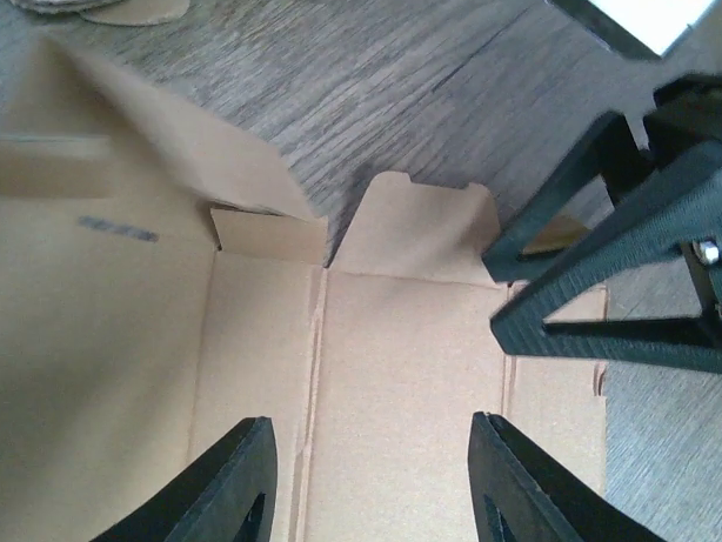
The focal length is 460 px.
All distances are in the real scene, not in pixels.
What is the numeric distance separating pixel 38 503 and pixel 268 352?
10.9cm

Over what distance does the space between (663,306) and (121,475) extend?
27.3 cm

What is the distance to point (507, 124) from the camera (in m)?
0.240

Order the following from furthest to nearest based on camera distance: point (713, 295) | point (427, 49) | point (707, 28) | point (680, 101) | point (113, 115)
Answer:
point (707, 28), point (427, 49), point (113, 115), point (680, 101), point (713, 295)

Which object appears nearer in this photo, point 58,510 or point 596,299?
point 58,510

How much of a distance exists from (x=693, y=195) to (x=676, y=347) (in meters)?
0.048

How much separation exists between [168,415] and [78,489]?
0.148 feet

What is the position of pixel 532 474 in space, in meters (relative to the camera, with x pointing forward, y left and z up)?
(0.065, -0.024, -0.029)

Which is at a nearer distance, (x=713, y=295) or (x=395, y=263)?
(x=713, y=295)

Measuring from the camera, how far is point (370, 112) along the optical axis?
230 millimetres

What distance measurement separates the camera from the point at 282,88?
22.5 cm

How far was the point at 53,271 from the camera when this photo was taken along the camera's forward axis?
20.0 cm

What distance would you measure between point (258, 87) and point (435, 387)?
0.167m

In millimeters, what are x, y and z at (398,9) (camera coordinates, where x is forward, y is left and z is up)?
(240, -19, 136)

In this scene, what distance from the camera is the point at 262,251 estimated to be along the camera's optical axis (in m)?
0.214

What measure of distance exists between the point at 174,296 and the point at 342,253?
0.256ft

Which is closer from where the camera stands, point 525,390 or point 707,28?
point 525,390

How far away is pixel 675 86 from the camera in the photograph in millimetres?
168

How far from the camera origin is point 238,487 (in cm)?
7.1

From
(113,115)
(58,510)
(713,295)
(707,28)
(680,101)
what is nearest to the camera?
(713,295)

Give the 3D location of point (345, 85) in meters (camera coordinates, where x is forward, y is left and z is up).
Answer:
(0.230, 0.008, 0.093)

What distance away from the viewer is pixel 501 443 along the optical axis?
7.5 centimetres

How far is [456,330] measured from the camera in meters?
0.221
